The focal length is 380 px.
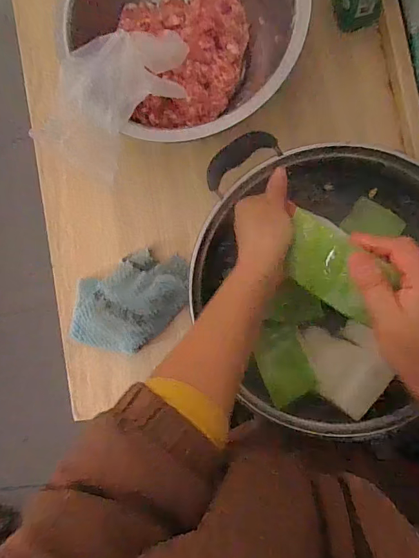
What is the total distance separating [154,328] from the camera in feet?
1.534

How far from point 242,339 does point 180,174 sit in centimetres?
27.8

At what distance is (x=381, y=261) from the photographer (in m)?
0.277

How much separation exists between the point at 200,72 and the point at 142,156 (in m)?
0.122

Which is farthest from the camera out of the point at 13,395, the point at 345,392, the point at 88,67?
the point at 13,395

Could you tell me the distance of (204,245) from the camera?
0.380m

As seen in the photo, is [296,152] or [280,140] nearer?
[296,152]

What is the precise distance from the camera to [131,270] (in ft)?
1.585

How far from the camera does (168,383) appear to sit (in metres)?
0.262

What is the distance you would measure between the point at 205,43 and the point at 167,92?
8.0 centimetres

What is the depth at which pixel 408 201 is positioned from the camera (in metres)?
0.387

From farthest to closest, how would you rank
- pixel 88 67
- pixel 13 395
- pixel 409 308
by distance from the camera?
pixel 13 395, pixel 88 67, pixel 409 308

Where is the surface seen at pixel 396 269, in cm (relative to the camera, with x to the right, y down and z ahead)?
(13.1, -0.7, 26.8)

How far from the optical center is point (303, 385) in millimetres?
376

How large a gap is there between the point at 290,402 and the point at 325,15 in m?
0.473

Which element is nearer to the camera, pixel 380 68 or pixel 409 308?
pixel 409 308

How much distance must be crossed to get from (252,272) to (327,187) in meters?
0.154

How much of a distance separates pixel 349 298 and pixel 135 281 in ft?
0.875

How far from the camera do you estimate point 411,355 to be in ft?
0.864

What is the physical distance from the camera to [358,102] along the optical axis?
49.2 cm

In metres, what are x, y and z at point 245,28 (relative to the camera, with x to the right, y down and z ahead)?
(0.046, -0.315, 0.481)

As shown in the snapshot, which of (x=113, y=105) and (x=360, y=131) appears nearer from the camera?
(x=113, y=105)

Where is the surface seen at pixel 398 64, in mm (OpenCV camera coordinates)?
(222, -252, 451)
